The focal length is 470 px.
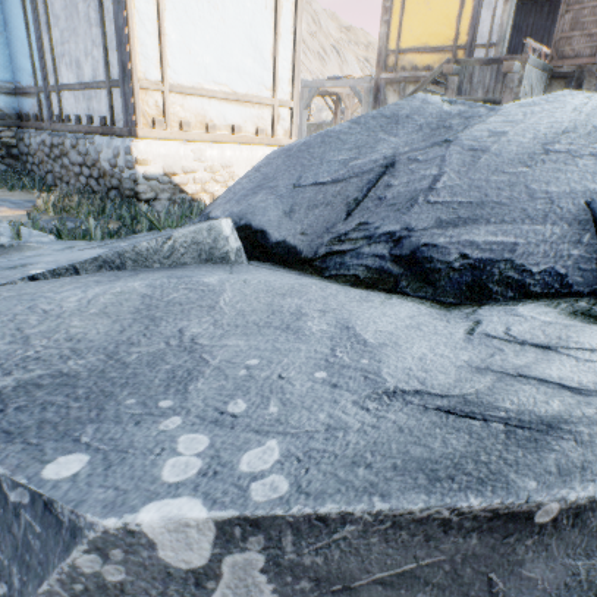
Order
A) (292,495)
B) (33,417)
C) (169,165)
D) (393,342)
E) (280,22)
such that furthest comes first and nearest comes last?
(280,22) → (169,165) → (393,342) → (33,417) → (292,495)

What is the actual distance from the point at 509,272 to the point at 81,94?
726 cm

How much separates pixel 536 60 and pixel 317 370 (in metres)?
11.6

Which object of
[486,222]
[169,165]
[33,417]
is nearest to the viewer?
[33,417]

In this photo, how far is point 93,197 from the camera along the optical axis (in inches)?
267

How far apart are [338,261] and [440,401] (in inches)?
71.1

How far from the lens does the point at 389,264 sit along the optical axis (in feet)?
11.4

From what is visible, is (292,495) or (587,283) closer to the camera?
(292,495)

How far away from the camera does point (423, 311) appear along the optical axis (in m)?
2.94

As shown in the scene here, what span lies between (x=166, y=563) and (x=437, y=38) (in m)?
15.2

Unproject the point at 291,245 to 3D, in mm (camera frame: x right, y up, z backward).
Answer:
(-55, 402, -3898)

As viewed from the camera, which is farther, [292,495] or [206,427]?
[206,427]

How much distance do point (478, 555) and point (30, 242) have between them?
4.14 meters

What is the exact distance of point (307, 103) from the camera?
17273mm

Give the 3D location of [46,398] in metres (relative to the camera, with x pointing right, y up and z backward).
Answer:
(-1.00, -0.40, -1.84)

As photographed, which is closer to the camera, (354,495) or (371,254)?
(354,495)

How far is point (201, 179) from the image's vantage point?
24.0 ft

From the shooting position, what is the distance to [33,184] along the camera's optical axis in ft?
29.2

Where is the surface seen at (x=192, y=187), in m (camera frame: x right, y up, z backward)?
(-1.55, 1.59, -7.25)

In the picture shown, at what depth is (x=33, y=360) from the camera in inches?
80.1

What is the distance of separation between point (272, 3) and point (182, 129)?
2.47 meters

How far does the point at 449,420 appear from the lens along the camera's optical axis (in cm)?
191

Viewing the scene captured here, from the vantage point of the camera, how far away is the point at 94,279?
272 centimetres
